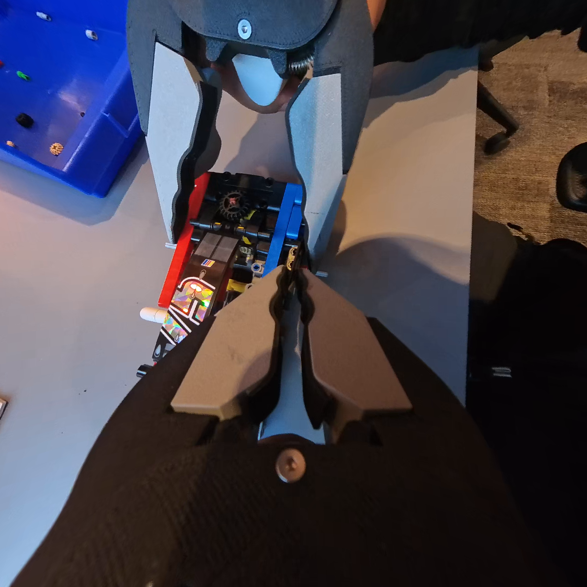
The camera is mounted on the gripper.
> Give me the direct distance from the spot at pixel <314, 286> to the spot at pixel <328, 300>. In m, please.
0.012 metres
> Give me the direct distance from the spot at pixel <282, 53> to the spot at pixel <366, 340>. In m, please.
0.124 metres
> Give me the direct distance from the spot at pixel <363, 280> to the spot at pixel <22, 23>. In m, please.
0.505 metres
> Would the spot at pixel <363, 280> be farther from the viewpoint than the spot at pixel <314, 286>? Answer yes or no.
yes
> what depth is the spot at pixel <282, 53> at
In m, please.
0.105 metres
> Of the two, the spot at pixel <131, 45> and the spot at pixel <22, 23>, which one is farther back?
the spot at pixel <22, 23>
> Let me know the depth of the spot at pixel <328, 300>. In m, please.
0.104 metres
